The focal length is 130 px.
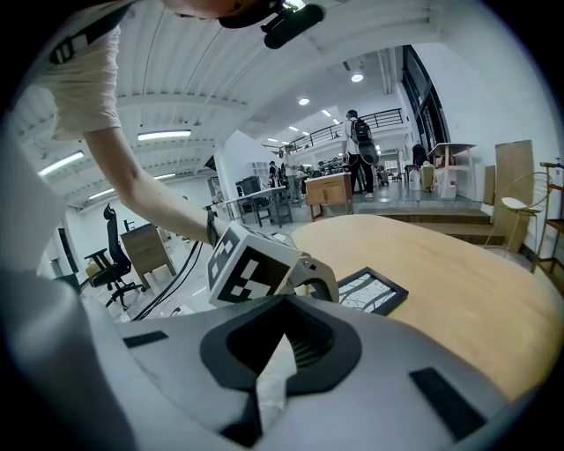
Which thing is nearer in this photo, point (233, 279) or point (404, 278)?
point (233, 279)

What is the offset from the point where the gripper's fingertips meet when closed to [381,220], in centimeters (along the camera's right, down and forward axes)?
(48.3, -8.8, 46.8)

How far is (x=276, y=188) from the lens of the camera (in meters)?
2.481

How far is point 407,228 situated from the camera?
1.399ft

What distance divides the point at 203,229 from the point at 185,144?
14.279 feet

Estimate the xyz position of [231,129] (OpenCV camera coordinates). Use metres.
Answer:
(-1.410, -2.587, 2.920)

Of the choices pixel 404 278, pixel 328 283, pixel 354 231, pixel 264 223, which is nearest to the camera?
pixel 328 283

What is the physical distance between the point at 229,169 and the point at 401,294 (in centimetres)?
450.8

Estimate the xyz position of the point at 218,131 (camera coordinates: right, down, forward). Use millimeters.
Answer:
(-1847, -2704, 3048)

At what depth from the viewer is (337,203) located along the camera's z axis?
5.567ft

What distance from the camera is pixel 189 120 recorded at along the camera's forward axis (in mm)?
2141

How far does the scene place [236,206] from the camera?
3783 millimetres

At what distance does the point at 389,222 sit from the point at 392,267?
35.5 cm

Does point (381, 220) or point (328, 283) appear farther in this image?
point (381, 220)

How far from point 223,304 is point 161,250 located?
199.0 cm

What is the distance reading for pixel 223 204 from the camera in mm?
3800

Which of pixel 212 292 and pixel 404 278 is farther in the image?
pixel 404 278

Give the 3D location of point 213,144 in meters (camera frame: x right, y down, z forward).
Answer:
(-2.253, -2.632, 3.539)

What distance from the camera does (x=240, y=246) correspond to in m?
0.105

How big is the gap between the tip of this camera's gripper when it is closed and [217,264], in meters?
0.063

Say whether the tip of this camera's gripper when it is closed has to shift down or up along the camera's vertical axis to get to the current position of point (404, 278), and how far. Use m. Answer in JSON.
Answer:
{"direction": "down", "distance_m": 0.060}

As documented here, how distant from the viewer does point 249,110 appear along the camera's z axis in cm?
234.7

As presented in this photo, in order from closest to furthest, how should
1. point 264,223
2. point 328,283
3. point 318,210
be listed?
point 328,283 < point 318,210 < point 264,223

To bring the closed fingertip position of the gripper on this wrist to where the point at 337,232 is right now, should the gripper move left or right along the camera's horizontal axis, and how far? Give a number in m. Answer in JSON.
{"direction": "right", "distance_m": 0.240}

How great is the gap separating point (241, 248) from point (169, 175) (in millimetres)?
6091

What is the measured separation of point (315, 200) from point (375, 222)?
1394 millimetres

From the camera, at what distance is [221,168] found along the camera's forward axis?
11.964 ft
